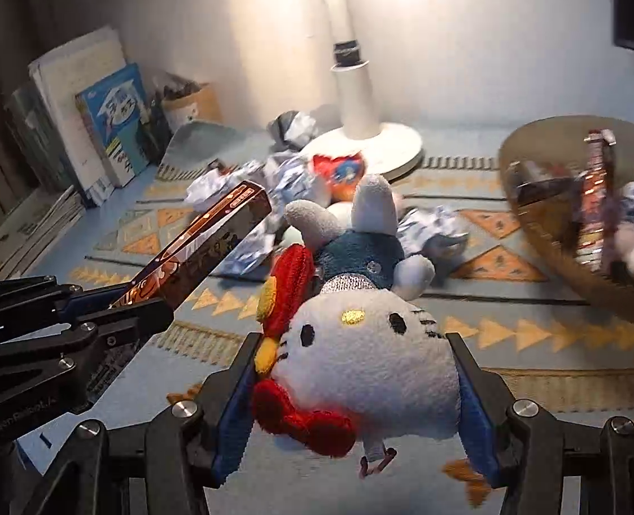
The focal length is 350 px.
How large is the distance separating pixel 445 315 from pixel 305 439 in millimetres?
182

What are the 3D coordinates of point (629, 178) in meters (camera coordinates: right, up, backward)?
(0.332, 0.084, -0.255)

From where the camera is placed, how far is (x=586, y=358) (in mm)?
176

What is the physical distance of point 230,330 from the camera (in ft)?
0.918

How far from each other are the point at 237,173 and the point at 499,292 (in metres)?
0.283

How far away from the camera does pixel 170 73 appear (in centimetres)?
55.8

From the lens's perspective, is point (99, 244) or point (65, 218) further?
point (65, 218)

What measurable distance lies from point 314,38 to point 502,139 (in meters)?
0.307

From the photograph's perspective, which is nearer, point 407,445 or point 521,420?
point 521,420

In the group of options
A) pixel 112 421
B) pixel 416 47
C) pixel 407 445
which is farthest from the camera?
pixel 416 47

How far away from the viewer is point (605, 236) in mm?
188

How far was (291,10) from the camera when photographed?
42.1cm

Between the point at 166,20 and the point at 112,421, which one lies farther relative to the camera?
the point at 166,20

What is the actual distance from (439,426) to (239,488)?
159 mm

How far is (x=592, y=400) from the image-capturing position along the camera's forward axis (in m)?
0.155

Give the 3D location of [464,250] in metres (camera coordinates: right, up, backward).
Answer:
(0.114, 0.005, -0.254)

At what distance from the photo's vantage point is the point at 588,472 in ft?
0.177

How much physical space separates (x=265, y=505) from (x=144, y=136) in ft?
2.255

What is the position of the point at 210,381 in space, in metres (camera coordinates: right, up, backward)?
(-0.031, -0.035, -0.092)

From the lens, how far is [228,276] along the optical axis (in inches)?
12.98

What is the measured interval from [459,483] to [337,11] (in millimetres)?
458

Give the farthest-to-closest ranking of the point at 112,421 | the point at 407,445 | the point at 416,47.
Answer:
the point at 416,47 > the point at 112,421 > the point at 407,445

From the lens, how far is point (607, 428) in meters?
0.056
